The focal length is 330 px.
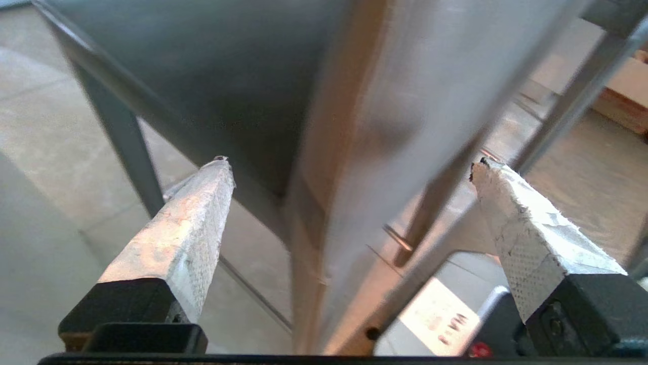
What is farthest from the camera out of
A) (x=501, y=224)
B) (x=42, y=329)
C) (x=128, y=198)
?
(x=128, y=198)

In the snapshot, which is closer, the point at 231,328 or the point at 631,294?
the point at 631,294

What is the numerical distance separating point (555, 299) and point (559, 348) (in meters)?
0.01

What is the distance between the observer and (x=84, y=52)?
0.32 m

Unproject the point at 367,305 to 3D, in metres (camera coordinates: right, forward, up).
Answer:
(0.097, 0.758, -0.271)

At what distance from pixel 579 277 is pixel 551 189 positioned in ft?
4.02

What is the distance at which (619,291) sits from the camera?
0.241 ft

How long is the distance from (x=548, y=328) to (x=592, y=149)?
1535 mm

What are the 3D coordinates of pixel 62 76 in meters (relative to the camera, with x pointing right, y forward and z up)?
(-0.892, 1.105, 0.375)

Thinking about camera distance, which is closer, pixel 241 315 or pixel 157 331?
pixel 157 331

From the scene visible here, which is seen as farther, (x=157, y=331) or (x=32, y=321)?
(x=32, y=321)

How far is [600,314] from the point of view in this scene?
0.07 metres

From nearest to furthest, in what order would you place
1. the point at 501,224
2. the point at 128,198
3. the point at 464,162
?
1. the point at 501,224
2. the point at 464,162
3. the point at 128,198

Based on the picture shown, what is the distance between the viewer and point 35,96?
103.1 cm

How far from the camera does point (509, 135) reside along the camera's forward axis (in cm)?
125.2

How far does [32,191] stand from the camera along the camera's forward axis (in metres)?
0.82

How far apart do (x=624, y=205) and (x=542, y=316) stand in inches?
54.60

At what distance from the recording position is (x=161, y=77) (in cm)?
29.6

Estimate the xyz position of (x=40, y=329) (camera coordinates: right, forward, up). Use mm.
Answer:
(-554, 636, -276)

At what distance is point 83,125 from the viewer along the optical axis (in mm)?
979

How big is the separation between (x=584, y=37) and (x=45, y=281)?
1.59 metres

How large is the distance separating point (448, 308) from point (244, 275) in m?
0.45

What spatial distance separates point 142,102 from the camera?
0.29 m
